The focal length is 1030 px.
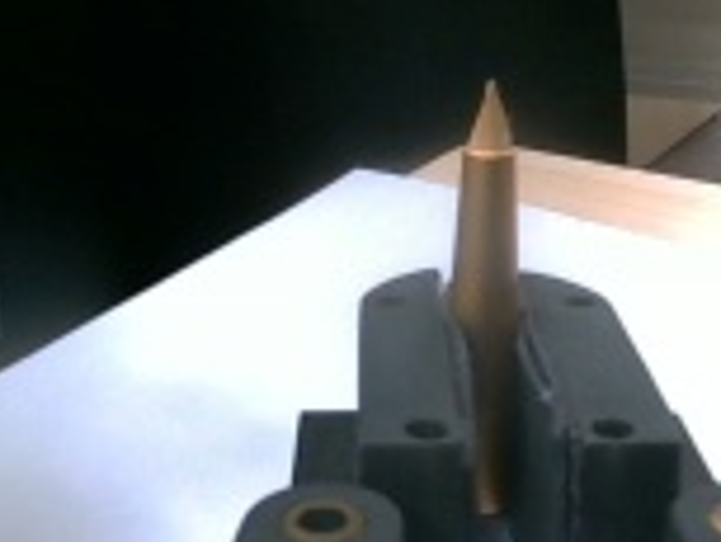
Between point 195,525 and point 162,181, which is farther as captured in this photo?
point 162,181

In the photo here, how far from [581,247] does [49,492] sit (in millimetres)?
284

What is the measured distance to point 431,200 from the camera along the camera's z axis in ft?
2.046

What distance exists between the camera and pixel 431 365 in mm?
88

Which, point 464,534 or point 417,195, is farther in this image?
point 417,195

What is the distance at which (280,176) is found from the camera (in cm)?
178.9

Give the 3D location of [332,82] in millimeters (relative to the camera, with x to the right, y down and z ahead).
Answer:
(-47, -329, 1801)

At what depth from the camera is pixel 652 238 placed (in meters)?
0.560

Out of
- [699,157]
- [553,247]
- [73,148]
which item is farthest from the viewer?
[699,157]

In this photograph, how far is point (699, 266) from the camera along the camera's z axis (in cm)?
48.4

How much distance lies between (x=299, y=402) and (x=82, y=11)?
1165 millimetres

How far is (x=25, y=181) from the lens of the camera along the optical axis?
144.9cm

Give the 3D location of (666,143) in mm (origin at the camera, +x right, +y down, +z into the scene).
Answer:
(652, -270, 2165)

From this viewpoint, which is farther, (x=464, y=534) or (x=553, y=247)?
(x=553, y=247)

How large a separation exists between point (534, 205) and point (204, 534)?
0.321m

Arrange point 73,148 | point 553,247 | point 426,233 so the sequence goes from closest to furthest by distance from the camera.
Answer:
point 553,247
point 426,233
point 73,148

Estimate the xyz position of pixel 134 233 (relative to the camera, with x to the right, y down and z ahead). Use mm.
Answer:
(-348, -58, 1594)

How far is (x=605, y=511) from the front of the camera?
74 millimetres

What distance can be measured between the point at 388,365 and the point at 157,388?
43.5 centimetres

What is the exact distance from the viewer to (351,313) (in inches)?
20.75

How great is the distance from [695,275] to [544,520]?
1.377 feet

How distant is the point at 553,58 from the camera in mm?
1496

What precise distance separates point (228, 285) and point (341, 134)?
4.167 ft
